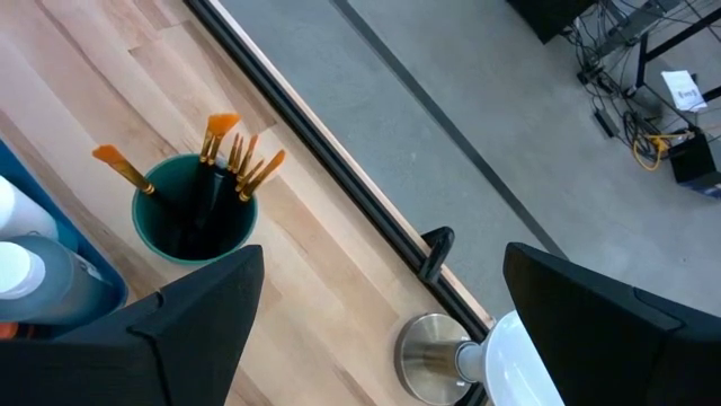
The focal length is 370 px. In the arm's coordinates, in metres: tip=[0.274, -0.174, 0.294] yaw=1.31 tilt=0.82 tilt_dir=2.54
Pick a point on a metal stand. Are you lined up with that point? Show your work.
Metal stand: pixel (424, 359)
Going straight down, the gripper lands at: (268, 328)
Gap right in the image ≈ 0.175 m
Gap up in the image ≈ -0.030 m
Image right, in the arm's axes = (cos(yaw), sin(yaw)) = (cos(1.31), sin(1.31)) = (0.258, 0.966)
Image up, in the arm's axes = (-sin(yaw), cos(yaw)) = (-0.966, 0.258)
Move = gap right × image right + gap up × image up = 0.175 × (0.258, 0.966) + (-0.030) × (-0.966, 0.258) = (0.074, 0.161) m
Goal = tip + move = (0.274, -0.174) + (0.074, 0.161) = (0.348, -0.013) m
Length of the move = √(0.074² + 0.161²) = 0.177 m
Lined up (within 0.02 m)? 0.177 ≥ 0.02, so no
